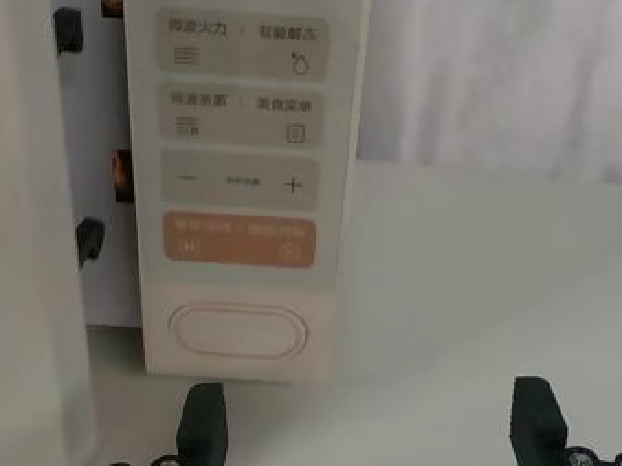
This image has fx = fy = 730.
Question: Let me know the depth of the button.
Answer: approximately 34.2 cm

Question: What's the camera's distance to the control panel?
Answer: approximately 27.7 cm

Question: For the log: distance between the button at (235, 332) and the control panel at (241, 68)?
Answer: approximately 13.4 cm

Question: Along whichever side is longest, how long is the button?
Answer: approximately 6.5 cm

